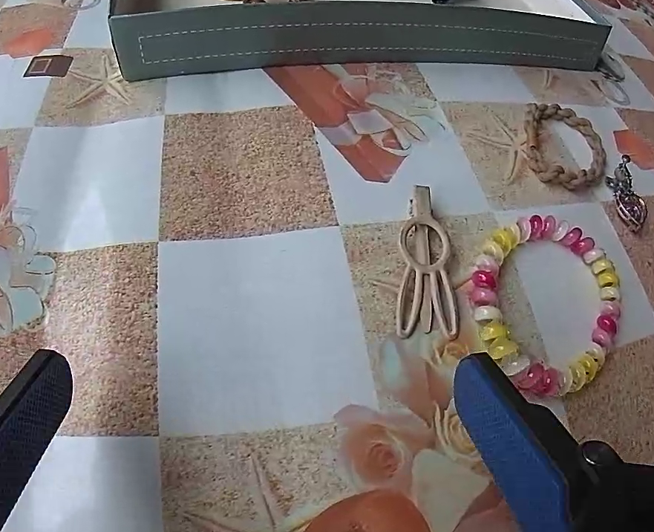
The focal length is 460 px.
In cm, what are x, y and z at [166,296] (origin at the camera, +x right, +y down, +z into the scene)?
(-5.1, 1.0, 13.9)

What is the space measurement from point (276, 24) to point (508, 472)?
0.190 m

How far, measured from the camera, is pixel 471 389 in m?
0.107

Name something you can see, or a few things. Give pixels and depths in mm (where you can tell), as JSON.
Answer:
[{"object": "pink-yellow spiral bracelet", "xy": [545, 305]}, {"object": "grey-green tray", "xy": [360, 41], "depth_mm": 202}, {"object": "tabletop", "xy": [256, 279], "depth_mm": 147}]

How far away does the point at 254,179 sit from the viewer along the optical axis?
0.554 feet

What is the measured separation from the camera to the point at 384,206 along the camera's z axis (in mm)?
169

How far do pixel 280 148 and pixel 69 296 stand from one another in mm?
98

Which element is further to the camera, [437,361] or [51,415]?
[437,361]

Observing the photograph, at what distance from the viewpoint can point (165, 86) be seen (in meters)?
0.191

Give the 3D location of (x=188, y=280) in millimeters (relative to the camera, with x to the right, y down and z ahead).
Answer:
(-44, 5, 143)

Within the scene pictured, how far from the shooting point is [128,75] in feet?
0.614

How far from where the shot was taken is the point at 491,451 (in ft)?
0.309

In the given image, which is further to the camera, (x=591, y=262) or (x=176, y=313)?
(x=591, y=262)

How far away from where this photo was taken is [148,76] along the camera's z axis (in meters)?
0.191

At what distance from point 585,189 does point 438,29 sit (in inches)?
4.16

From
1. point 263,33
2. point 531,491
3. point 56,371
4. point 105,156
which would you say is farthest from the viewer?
point 263,33

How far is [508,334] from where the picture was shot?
141 mm

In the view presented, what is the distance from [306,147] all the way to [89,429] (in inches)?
5.13
